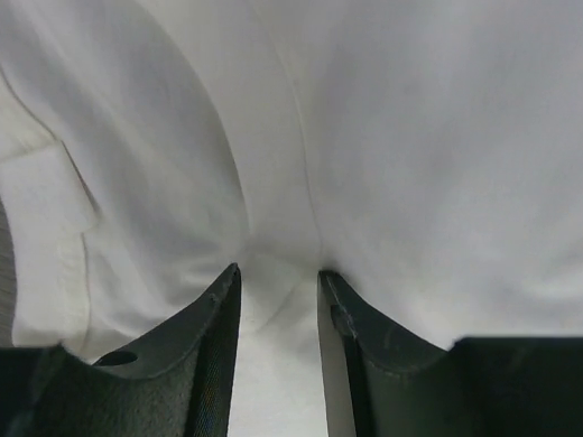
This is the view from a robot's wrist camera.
> Pixel (47,196) is how far from the camera in cm? Round it. Leave out the unit.
15
> Pixel (277,7) is how far from the camera in cm? Round it. Leave out the unit.
12
> Pixel (237,270) is how far from the camera in cm? Round it. Leave out the unit.
14
> Pixel (420,295) is how far from the camera in cm? Round it. Leave out the unit.
15
